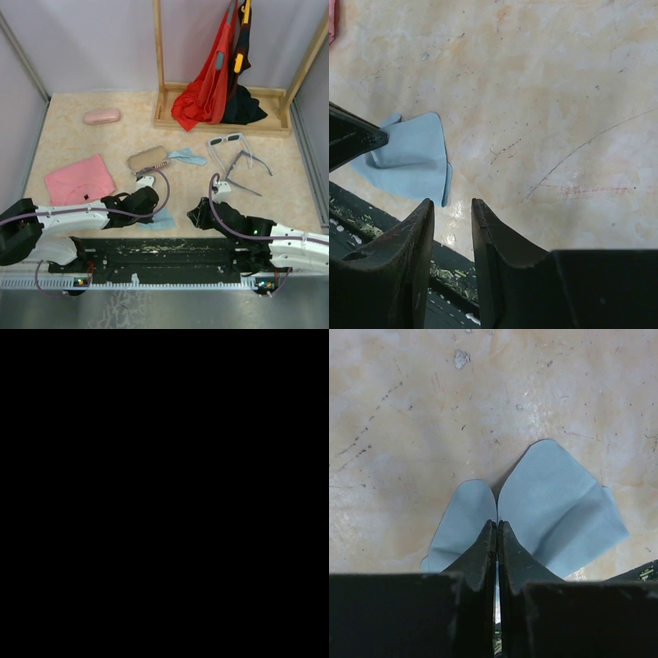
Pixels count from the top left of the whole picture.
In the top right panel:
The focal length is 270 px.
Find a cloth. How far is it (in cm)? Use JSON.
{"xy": [412, 161], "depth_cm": 26.4}
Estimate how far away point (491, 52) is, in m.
0.230
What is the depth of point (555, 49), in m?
0.202
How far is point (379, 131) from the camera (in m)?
0.257
